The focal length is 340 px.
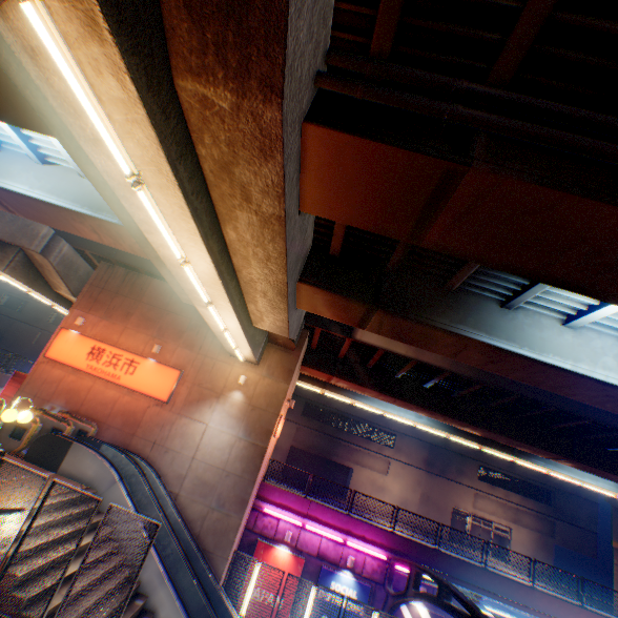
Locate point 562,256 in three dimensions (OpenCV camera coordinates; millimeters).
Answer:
(4273, -881, 5831)

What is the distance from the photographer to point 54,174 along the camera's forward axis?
11089 millimetres

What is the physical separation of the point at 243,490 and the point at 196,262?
11646 mm

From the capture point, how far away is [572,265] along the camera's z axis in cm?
594

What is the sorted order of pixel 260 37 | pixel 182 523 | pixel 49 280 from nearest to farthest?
pixel 260 37
pixel 182 523
pixel 49 280

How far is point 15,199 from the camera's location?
11393 millimetres

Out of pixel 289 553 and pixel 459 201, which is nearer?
pixel 459 201

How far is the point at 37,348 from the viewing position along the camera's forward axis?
134 feet

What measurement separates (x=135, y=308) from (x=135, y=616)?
1278 centimetres

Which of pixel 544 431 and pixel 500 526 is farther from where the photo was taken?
pixel 500 526

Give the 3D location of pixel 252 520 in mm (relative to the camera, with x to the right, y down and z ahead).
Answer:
(-3052, 11329, 17911)

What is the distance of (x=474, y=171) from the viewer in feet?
16.0

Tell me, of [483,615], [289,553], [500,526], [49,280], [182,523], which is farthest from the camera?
[500,526]

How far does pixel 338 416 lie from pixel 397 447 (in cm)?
742

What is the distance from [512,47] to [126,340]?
18.0 metres

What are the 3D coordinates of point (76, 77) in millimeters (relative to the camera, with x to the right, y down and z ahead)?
(-2591, -2573, 3646)

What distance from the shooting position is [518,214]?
5.33m

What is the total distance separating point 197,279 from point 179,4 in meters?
5.52

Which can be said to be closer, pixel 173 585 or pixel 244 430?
pixel 173 585

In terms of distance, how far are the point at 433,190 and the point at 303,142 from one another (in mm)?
2214

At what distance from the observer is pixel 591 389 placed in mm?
10184

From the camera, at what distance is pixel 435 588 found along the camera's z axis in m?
17.3

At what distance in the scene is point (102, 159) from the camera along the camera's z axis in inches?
195
